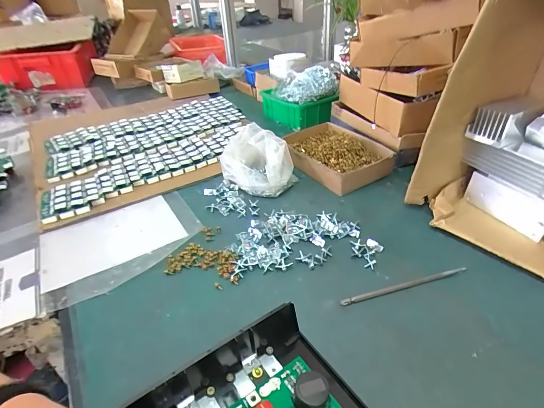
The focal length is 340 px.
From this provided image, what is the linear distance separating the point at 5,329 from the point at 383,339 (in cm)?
46.8

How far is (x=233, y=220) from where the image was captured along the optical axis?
1.949 feet

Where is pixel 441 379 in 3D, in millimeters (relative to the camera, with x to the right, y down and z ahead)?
(177, 183, 349)

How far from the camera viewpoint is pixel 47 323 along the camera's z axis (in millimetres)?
444

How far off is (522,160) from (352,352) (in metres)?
0.374

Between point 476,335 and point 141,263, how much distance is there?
17.84 inches

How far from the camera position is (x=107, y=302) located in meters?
0.452

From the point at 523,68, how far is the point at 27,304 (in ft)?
2.623

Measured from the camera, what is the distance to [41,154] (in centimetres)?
81.3

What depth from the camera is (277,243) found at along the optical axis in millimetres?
527

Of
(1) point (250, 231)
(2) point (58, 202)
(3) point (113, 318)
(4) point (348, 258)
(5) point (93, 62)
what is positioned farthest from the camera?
(5) point (93, 62)

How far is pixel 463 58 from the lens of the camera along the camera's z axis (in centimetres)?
42.9

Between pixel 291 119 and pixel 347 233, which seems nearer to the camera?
pixel 347 233

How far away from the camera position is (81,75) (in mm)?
1318

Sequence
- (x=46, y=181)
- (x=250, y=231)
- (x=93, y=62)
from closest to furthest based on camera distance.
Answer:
(x=250, y=231) → (x=46, y=181) → (x=93, y=62)

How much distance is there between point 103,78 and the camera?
1292 millimetres

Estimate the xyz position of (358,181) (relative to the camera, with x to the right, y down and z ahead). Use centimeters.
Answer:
(16.4, -4.3, 63.3)

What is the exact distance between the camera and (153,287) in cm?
46.8

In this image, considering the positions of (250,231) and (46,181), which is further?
(46,181)

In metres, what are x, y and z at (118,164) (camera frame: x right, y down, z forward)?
(-0.339, -0.086, 0.737)

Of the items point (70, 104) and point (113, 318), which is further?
point (70, 104)

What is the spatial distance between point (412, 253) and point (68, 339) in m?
0.478

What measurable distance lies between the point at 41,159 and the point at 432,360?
0.889 m
